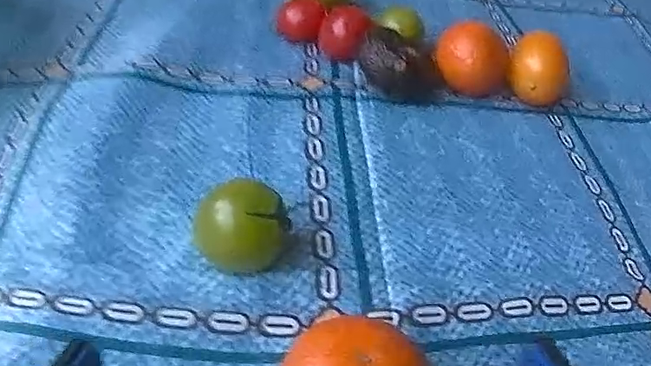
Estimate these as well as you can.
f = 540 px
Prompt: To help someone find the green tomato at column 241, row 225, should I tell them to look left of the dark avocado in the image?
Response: yes

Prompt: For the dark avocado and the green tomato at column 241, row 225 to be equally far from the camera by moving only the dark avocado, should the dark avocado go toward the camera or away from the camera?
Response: toward the camera

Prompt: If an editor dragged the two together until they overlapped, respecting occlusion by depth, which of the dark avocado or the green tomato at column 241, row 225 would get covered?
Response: the dark avocado

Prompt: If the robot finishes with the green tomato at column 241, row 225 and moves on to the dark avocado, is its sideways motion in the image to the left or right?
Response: right

